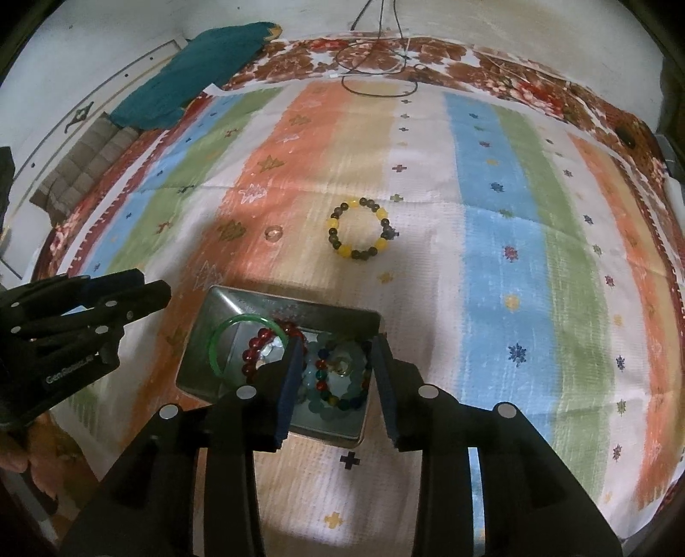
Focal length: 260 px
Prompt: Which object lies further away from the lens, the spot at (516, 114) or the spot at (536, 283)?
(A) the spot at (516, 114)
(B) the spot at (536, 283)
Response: A

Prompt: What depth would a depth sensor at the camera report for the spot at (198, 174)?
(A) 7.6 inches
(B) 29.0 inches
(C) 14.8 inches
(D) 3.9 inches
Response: C

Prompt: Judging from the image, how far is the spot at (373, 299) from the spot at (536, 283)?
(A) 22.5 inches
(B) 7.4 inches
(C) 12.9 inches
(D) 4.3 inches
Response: B

